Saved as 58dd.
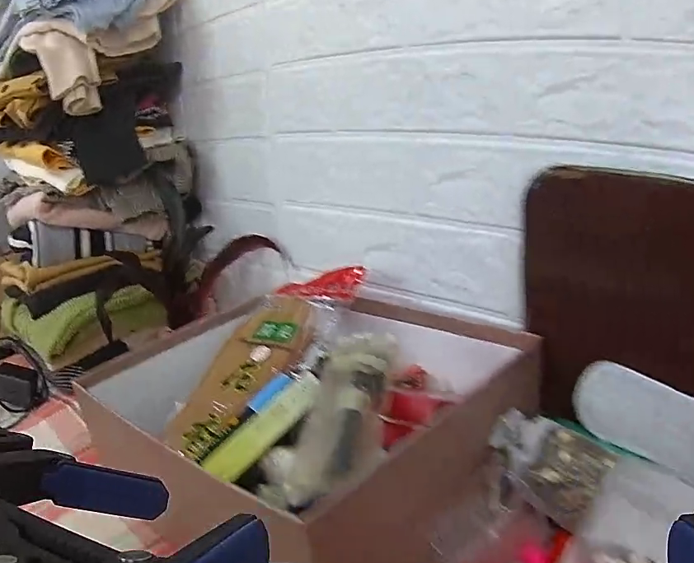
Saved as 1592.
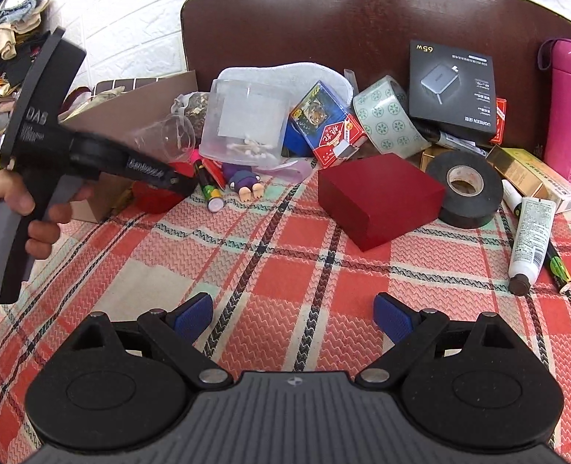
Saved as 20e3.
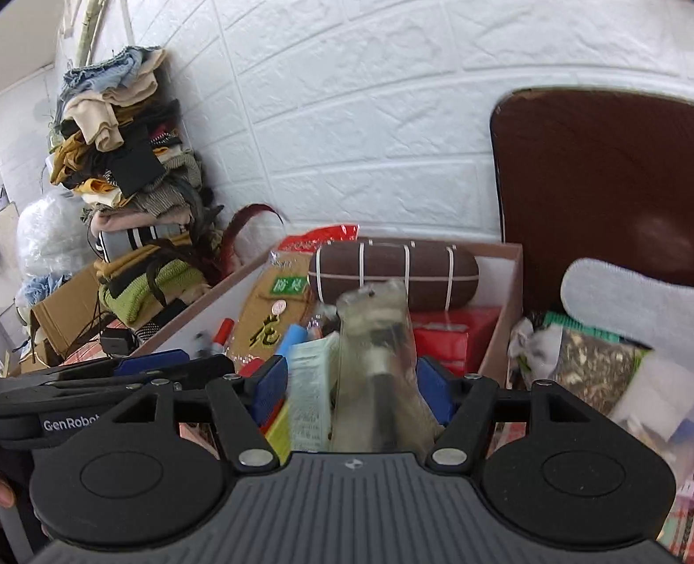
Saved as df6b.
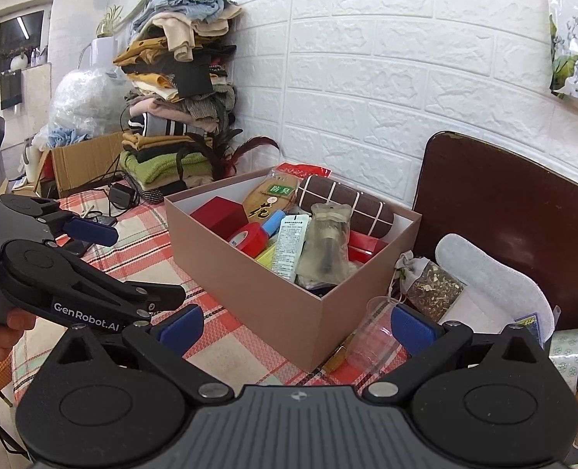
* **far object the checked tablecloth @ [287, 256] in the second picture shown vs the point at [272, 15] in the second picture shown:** The point at [272, 15] in the second picture shown.
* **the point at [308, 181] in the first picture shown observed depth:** 64.6 centimeters.
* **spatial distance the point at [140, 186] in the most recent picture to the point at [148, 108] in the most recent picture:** 19.0 centimeters.
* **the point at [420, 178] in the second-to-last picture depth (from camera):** 30.9 centimeters.
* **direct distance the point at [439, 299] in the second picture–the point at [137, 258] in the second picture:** 22.7 centimeters.
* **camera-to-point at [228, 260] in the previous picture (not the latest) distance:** 51.3 centimeters.
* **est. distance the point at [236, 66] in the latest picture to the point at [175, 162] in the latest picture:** 28.8 centimeters.
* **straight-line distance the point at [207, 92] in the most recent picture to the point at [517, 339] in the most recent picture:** 68.4 centimeters.
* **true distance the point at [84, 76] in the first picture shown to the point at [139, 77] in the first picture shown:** 10.6 centimeters.
